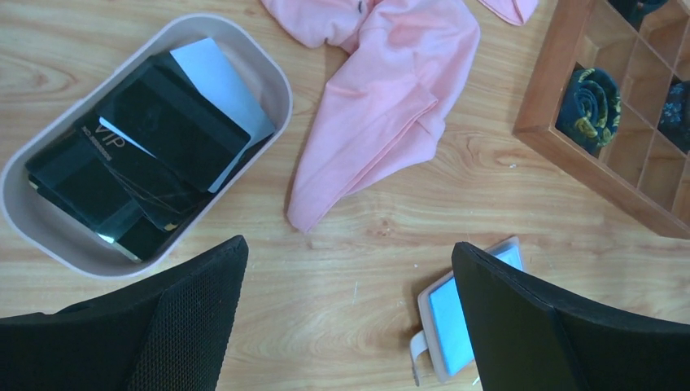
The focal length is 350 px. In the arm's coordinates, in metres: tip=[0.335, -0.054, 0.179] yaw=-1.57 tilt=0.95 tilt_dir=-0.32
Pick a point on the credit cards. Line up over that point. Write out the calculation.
Credit cards: pixel (134, 155)
Going straight down, the gripper lands at: (275, 220)
Gap right in the image ≈ -0.102 m
Gap up in the image ≈ 0.046 m
Image right, in the arm's axes = (cos(yaw), sin(yaw)) = (cos(-1.57), sin(-1.57)) = (0.001, -1.000)
Image up, in the arm's axes = (-sin(yaw), cos(yaw)) = (1.000, 0.001)
Move = gap right × image right + gap up × image up = -0.102 × (0.001, -1.000) + 0.046 × (1.000, 0.001) = (0.046, 0.102) m
Goal = tip + move = (0.335, -0.054) + (0.046, 0.102) = (0.381, 0.048) m
Distance to move = √(0.046² + 0.102²) = 0.112 m
Lined up to begin with (within 0.02 m)? 0.112 ≥ 0.02, so no
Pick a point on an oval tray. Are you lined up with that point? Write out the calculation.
Oval tray: pixel (275, 81)
Going straight down, the gripper lands at: (275, 220)
Gap right in the image ≈ -0.008 m
Gap up in the image ≈ 0.109 m
Image right, in the arm's axes = (cos(yaw), sin(yaw)) = (cos(-1.57), sin(-1.57)) = (0.001, -1.000)
Image up, in the arm's axes = (-sin(yaw), cos(yaw)) = (1.000, 0.001)
Move = gap right × image right + gap up × image up = -0.008 × (0.001, -1.000) + 0.109 × (1.000, 0.001) = (0.109, 0.008) m
Goal = tip + move = (0.335, -0.054) + (0.109, 0.008) = (0.444, -0.046) m
Distance to move = √(0.109² + 0.008²) = 0.109 m
Lined up (within 0.02 m)? 0.109 ≥ 0.02, so no
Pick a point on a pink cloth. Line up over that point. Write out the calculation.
Pink cloth: pixel (382, 106)
Going straight down, the gripper lands at: (275, 220)
Gap right in the image ≈ 0.095 m
Gap up in the image ≈ 0.106 m
Image right, in the arm's axes = (cos(yaw), sin(yaw)) = (cos(-1.57), sin(-1.57)) = (0.001, -1.000)
Image up, in the arm's axes = (-sin(yaw), cos(yaw)) = (1.000, 0.001)
Move = gap right × image right + gap up × image up = 0.095 × (0.001, -1.000) + 0.106 × (1.000, 0.001) = (0.106, -0.095) m
Goal = tip + move = (0.335, -0.054) + (0.106, -0.095) = (0.441, -0.149) m
Distance to move = √(0.106² + (-0.095)²) = 0.142 m
Lined up to begin with (within 0.02 m)? 0.142 ≥ 0.02, so no
